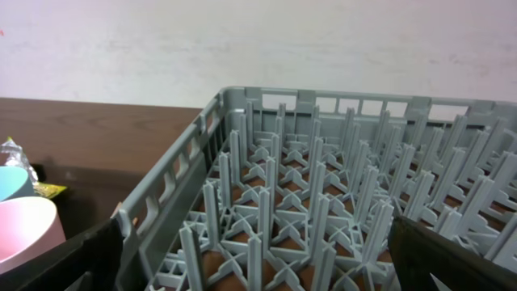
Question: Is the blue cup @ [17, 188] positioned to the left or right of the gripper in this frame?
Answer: Left

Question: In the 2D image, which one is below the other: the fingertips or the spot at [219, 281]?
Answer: The spot at [219, 281]

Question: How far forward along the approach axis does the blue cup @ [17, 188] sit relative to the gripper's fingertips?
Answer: 13.3 centimeters

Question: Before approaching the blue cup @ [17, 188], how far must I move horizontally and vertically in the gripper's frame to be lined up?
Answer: Left by 22.7 centimeters, down by 7.0 centimeters

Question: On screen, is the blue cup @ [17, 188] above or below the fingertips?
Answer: Above

